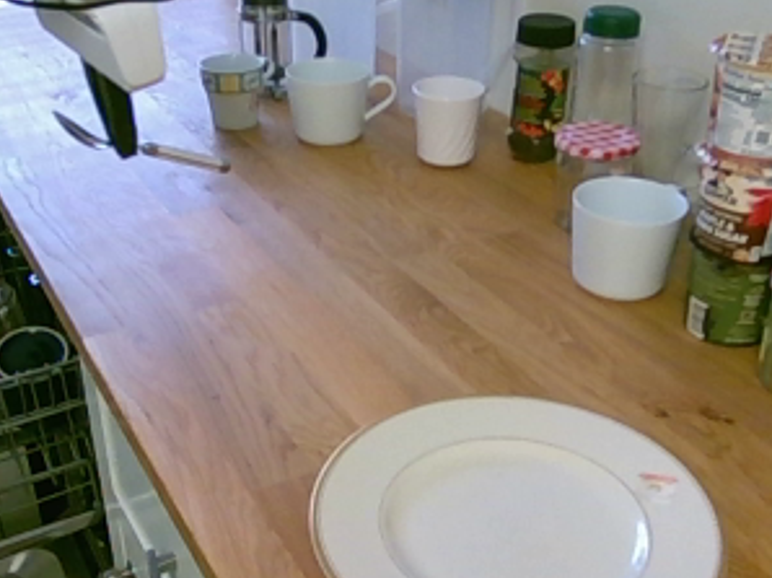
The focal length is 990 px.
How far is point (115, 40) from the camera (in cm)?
76.8
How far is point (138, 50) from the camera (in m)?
0.782
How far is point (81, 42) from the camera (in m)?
0.845
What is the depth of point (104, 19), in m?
0.760
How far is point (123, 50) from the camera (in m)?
0.775
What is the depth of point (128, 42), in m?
0.775
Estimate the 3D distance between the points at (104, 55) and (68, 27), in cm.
7.6
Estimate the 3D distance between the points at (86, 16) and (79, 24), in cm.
2.1
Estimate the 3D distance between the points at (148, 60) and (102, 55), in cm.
5.0
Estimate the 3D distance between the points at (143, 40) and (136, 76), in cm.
2.9
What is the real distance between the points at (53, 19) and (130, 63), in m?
0.154
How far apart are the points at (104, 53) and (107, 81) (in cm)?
5.7
